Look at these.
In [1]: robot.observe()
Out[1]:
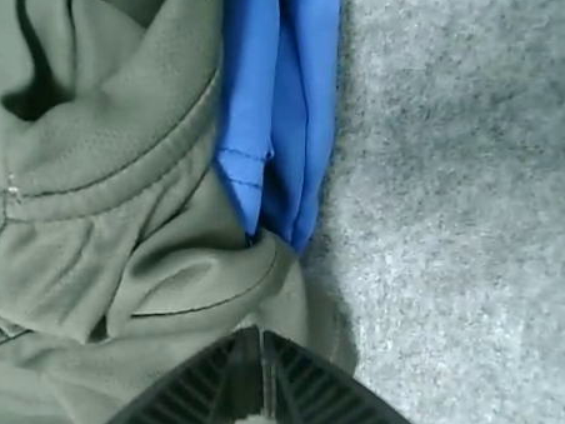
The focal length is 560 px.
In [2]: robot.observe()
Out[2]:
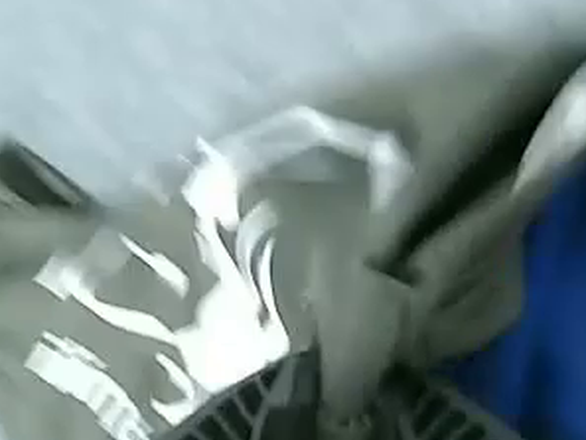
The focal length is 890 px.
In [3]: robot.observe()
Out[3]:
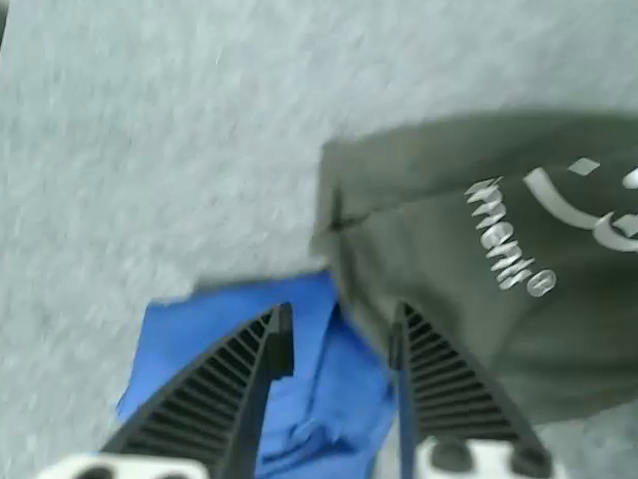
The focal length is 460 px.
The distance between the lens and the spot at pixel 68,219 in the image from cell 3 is 36.3 centimetres.
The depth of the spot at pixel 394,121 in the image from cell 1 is 18.4 centimetres.
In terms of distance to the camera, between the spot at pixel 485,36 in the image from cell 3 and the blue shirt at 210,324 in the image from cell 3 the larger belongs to the spot at pixel 485,36 in the image from cell 3.
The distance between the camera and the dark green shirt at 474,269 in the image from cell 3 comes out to 29.1 centimetres.
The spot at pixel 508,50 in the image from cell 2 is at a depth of 27.0 centimetres.
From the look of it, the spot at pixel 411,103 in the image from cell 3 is 31.7 centimetres from the camera.
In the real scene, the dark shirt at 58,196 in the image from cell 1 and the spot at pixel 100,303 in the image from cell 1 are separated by 2.5 centimetres, point to point.
